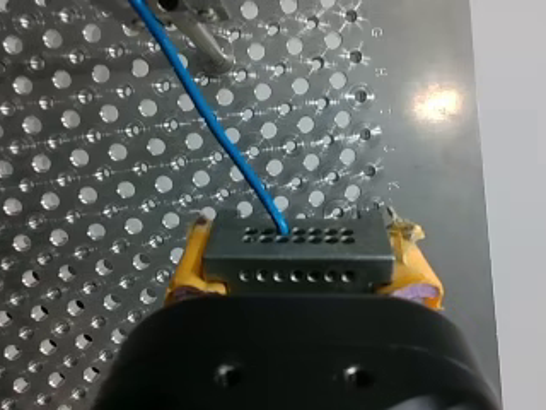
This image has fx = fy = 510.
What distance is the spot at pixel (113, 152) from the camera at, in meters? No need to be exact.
0.30 meters
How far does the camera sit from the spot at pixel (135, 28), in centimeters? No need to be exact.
29 centimeters
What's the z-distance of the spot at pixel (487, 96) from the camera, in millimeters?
309 millimeters
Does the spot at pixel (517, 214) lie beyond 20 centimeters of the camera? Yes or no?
Yes
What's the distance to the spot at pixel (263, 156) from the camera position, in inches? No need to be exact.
12 inches
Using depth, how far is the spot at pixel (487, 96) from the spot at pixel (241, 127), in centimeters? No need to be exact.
15 centimeters
